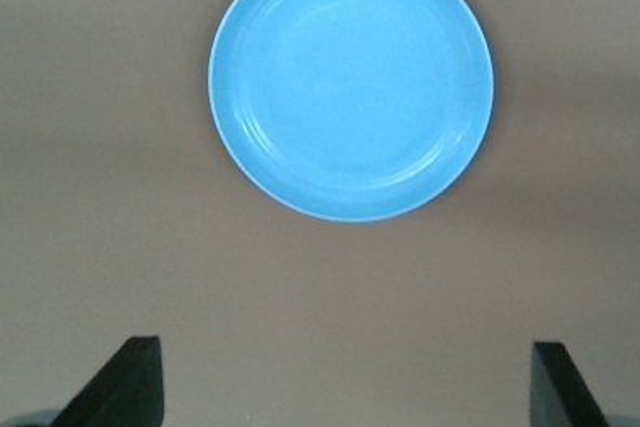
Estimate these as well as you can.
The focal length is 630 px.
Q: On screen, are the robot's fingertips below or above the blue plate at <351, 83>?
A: In the photo, the robot's fingertips are below the blue plate at <351, 83>.
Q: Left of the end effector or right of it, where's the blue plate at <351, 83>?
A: Left, no doubt.
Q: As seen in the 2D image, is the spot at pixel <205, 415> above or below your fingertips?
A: The spot at pixel <205, 415> appears below the fingertips in the 2D image.
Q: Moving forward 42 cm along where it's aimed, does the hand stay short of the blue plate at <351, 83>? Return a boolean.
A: false
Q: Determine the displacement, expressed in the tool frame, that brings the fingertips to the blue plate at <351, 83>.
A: Shift 1.7 cm left, 5.7 cm up and 30.1 cm forward.
